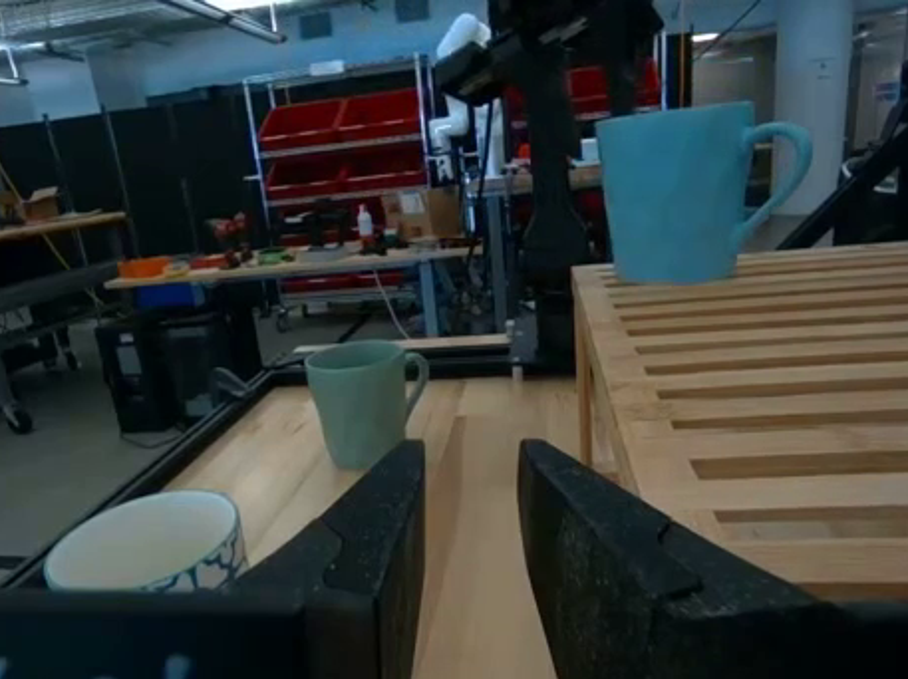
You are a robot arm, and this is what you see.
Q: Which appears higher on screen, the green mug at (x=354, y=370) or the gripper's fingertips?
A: The green mug at (x=354, y=370)
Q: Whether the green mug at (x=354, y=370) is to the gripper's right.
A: No
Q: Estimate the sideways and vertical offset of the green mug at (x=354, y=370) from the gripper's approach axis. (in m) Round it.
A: Left by 0.07 meters, down by 0.13 meters
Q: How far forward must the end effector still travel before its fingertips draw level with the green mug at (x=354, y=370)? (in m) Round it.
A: Approx. 0.41 meters
